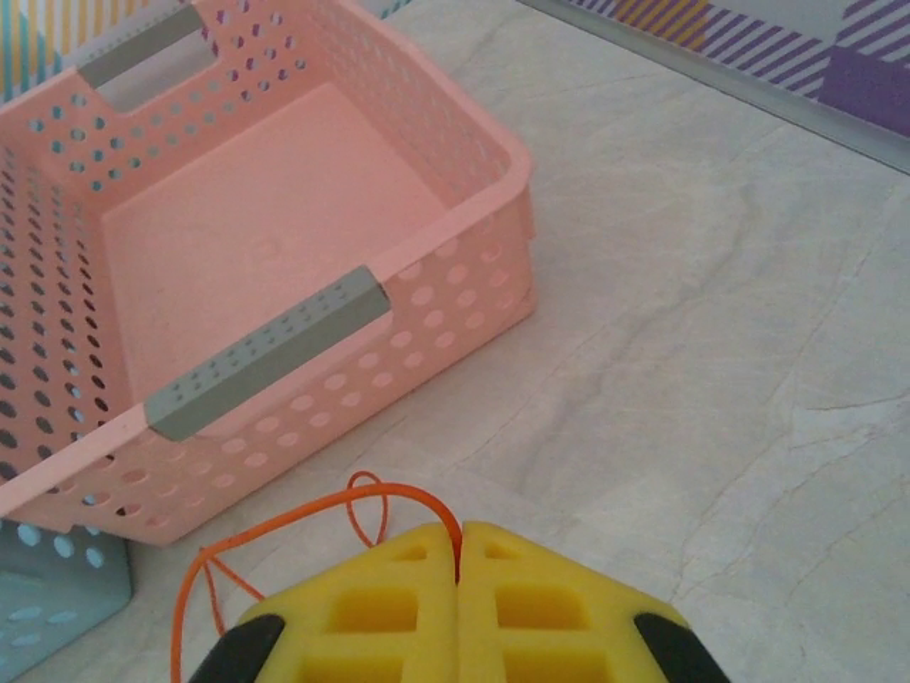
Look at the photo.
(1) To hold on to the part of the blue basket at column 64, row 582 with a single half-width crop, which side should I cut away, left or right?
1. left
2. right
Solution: 2
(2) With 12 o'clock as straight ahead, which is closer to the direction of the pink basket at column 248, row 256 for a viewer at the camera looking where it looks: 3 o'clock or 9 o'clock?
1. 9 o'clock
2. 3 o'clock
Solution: 1
